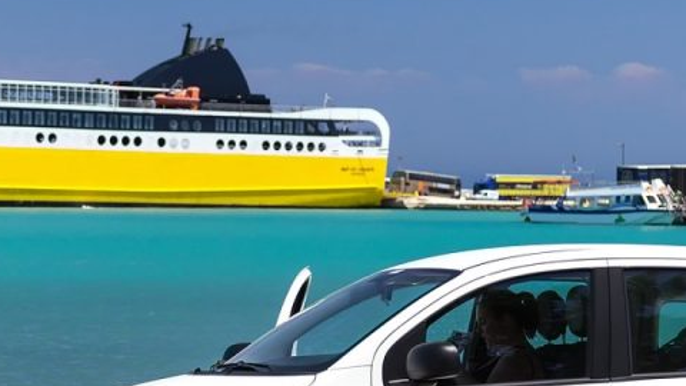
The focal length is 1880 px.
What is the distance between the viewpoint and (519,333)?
730 centimetres

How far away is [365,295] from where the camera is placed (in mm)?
7628

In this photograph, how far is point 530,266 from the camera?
7341 millimetres

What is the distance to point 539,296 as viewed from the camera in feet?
24.3

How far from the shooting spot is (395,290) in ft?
24.8

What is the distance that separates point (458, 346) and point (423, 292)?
251mm

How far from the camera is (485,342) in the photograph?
7.30m

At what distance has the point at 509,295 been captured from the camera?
24.2 feet

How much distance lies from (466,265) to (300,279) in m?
1.70

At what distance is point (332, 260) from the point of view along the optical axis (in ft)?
219

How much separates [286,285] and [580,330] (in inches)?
1726

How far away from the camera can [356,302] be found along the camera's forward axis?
7597 mm

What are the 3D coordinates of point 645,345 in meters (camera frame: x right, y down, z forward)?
(1.18, 0.59, 7.39)

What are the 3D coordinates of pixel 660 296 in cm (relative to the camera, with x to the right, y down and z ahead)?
(126, 41, 751)

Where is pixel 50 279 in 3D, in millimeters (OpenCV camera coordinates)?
(-8096, 2389, 51724)
